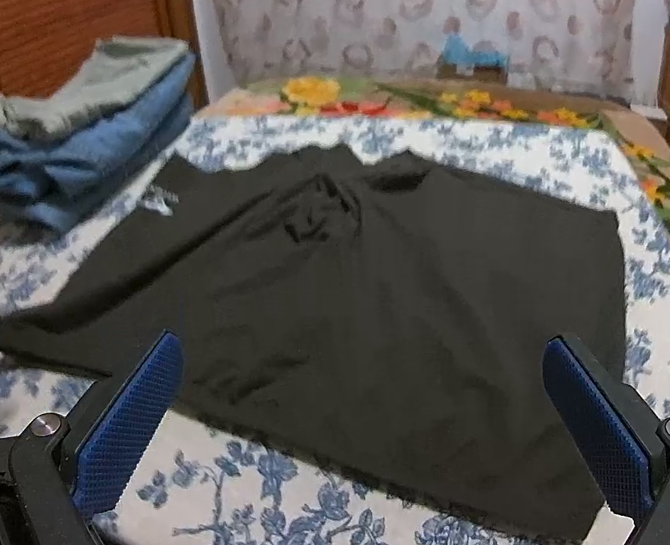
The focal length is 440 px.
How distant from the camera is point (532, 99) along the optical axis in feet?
4.06

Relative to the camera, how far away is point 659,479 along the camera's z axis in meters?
0.06

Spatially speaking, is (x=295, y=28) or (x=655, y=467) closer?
(x=655, y=467)

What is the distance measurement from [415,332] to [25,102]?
1.543 feet

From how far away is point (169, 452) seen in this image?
204 millimetres

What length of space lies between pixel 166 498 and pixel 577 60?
2214 mm

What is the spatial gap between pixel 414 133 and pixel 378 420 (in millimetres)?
338

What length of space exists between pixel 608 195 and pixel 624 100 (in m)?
1.96

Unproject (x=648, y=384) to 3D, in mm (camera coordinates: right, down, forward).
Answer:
(171, 70, 193)

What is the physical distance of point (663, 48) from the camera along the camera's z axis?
4.877 ft

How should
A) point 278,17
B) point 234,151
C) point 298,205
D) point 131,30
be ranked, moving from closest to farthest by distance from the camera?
point 298,205
point 234,151
point 131,30
point 278,17

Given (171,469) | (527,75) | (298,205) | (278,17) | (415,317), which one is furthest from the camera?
(278,17)

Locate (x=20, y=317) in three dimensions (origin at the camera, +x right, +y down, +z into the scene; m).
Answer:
(-0.218, 0.040, 0.246)

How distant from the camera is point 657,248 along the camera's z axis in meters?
0.27

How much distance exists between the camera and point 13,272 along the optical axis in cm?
32.7

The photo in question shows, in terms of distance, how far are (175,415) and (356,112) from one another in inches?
47.06

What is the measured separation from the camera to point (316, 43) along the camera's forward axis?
202.9cm

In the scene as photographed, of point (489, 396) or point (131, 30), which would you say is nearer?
point (489, 396)

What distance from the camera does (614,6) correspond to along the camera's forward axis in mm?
1421

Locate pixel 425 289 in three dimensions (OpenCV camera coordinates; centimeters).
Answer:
(5.5, 1.1, 26.4)

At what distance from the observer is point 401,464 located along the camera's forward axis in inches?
7.28

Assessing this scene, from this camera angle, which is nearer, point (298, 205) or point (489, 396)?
point (489, 396)

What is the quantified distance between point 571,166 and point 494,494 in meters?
0.33
